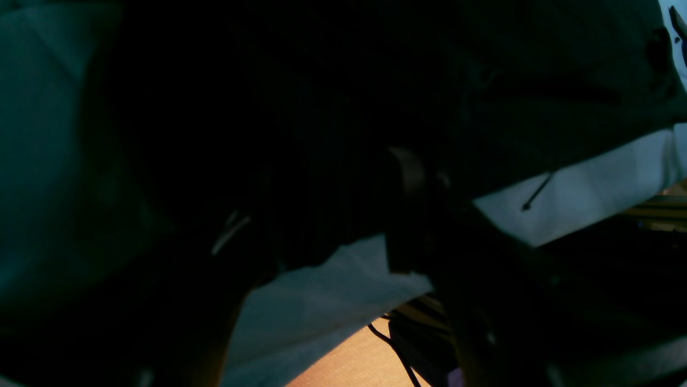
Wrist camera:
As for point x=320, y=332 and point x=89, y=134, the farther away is point x=320, y=332.
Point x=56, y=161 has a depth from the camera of 116 millimeters.
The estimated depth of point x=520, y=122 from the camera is 220 millimeters.
